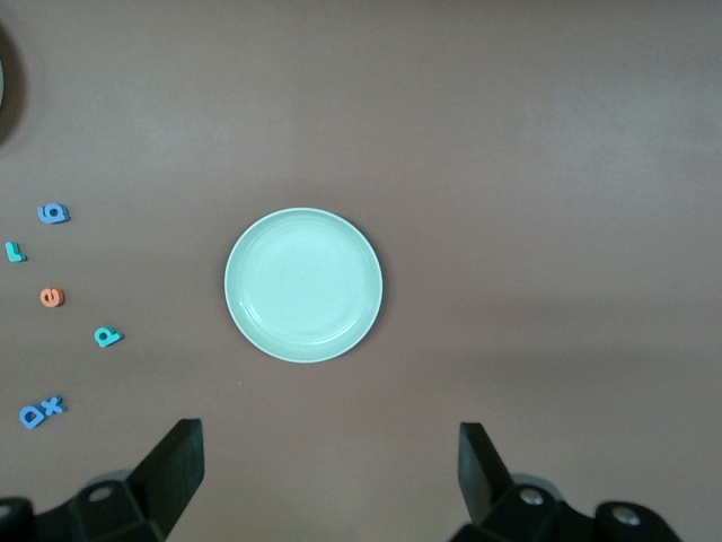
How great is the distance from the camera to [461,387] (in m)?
0.592

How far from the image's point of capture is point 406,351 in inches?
23.06

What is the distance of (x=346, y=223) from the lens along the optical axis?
535 mm

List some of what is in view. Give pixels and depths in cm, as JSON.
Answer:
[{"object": "green plate", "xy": [304, 285], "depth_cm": 56.9}]

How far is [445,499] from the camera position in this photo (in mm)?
619

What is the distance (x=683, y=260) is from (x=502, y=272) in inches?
9.20

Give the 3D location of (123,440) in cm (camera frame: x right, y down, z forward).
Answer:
(-34.2, 23.9, 61.6)

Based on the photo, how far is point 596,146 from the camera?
53.9 cm

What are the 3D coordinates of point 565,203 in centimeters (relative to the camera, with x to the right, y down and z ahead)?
(25.6, -8.7, 55.1)

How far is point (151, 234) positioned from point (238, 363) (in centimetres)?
20.5

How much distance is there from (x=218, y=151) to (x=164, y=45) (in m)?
0.141

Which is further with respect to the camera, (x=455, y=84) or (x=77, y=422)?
(x=77, y=422)

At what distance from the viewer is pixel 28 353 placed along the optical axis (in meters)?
0.598

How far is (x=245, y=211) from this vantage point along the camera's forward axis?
0.561 meters

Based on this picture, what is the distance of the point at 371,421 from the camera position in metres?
0.602

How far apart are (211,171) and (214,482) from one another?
43.7 centimetres

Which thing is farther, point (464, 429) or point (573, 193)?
point (573, 193)
